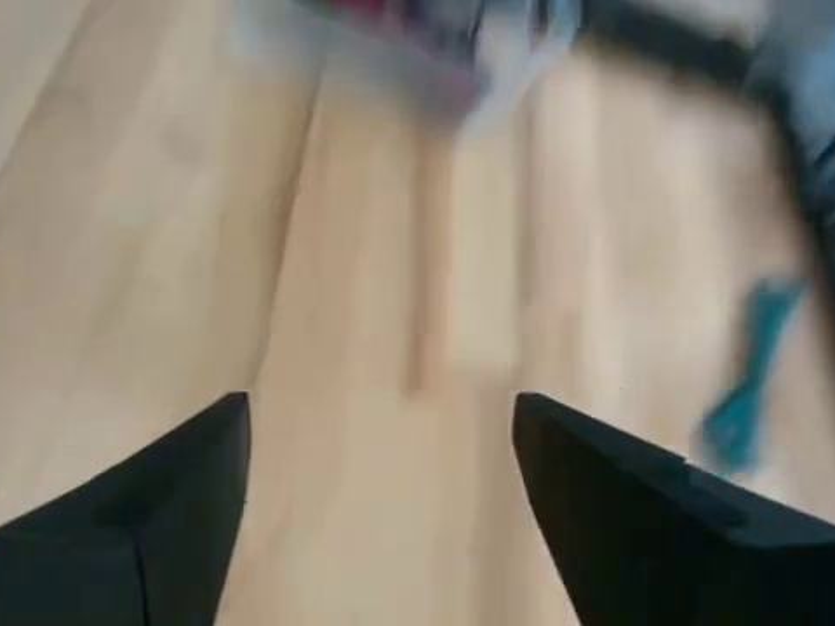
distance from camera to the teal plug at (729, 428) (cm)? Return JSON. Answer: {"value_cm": 32.4}
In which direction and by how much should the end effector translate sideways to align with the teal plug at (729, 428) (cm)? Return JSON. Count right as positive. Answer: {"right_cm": 21.5}
